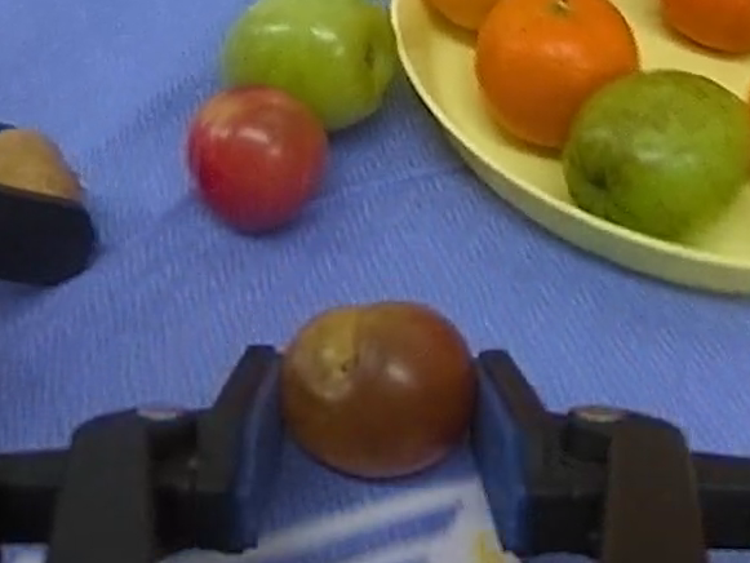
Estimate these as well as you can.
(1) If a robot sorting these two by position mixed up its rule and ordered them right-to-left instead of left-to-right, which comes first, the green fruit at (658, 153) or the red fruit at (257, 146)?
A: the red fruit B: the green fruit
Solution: B
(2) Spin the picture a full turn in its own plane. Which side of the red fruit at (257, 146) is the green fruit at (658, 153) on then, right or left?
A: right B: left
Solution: A
